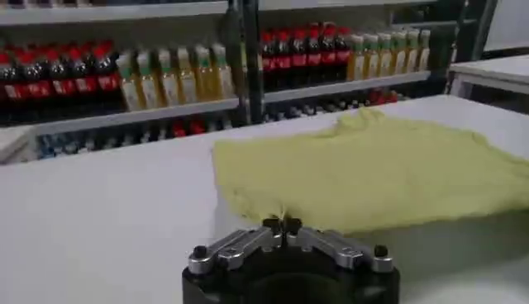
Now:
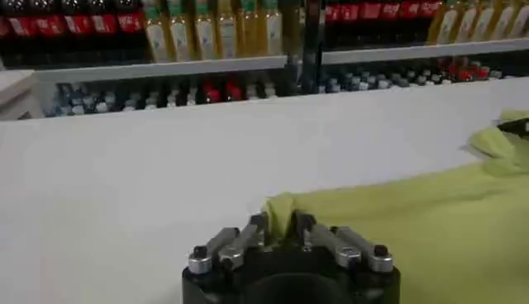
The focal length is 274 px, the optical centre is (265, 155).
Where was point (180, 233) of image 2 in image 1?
[159, 205]
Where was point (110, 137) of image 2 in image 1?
[107, 164]
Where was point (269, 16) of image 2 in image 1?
[221, 69]
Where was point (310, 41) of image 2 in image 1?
[254, 85]
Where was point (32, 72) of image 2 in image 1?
[30, 127]
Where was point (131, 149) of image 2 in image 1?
[124, 169]
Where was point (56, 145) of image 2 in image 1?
[71, 172]
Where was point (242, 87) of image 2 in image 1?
[204, 125]
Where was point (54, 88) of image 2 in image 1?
[37, 140]
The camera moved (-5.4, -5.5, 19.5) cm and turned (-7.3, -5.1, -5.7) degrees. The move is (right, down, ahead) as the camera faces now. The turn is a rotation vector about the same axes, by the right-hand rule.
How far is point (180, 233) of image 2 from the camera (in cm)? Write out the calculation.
In image 1: (159, 205)
Lens distortion: small
With the camera's turn undone = (159, 205) rotated by (7.3, 5.1, 5.7) degrees = (185, 160)
Parallax in y = 160 - 233 = -73 px
Pixels from centre = 160 - 155 = 5 px
Depth = (focal length * move down - pixels from centre * move ahead) / parallax = (274 * (-5.5) - 5 * 19.5) / (-73) = (-1507 - 97.5) / (-73) = -1604.5 / (-73) = 22.0 cm
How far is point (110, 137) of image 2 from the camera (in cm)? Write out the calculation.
In image 1: (107, 164)
Lens distortion: small
With the camera's turn undone = (107, 164) rotated by (7.3, 5.1, 5.7) degrees = (139, 115)
Parallax in x = 139 - 110 = 29 px
Pixels from centre = 139 - 265 = -126 px
Depth = (focal length * move right - pixels from centre * move ahead) / parallax = (274 * (-5.4) - (-126) * 19.5) / 29 = (-1479.6 - (-2457)) / 29 = 977.4 / 29 = 33.7 cm
